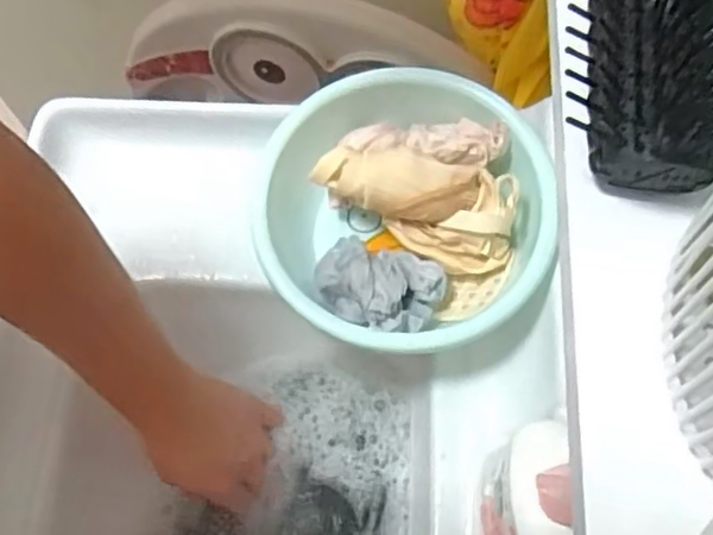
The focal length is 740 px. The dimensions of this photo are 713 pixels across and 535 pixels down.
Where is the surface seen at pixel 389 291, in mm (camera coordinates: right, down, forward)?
(25, 19, 559)

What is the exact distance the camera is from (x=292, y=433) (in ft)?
2.07

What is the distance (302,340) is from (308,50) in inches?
10.96

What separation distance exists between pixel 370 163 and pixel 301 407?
221 millimetres

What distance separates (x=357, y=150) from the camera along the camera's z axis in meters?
0.58

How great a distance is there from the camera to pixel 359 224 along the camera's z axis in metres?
0.63

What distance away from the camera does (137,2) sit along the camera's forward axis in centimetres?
96.1

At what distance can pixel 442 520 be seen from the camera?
55.2 cm

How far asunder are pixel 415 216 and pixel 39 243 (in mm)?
278

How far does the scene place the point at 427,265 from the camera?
0.58 metres

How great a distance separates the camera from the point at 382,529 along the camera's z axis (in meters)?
0.60

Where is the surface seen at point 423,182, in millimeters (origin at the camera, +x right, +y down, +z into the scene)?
(50, -64, 552)

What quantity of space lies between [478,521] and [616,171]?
387 mm

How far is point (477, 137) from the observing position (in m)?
0.58

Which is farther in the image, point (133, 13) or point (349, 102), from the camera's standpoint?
point (133, 13)

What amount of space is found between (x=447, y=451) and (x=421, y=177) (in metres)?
0.21

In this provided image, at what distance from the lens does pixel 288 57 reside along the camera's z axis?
72.2 centimetres

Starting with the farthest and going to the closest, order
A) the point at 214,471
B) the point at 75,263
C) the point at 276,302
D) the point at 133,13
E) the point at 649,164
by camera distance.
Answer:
the point at 133,13 > the point at 276,302 > the point at 214,471 > the point at 75,263 > the point at 649,164

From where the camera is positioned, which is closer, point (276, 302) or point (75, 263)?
point (75, 263)

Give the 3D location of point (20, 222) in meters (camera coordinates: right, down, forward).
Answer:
(-0.191, -0.025, 0.419)

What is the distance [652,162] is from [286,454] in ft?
1.55

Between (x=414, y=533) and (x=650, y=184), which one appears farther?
(x=414, y=533)

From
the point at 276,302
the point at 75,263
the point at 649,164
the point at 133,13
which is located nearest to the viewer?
the point at 649,164
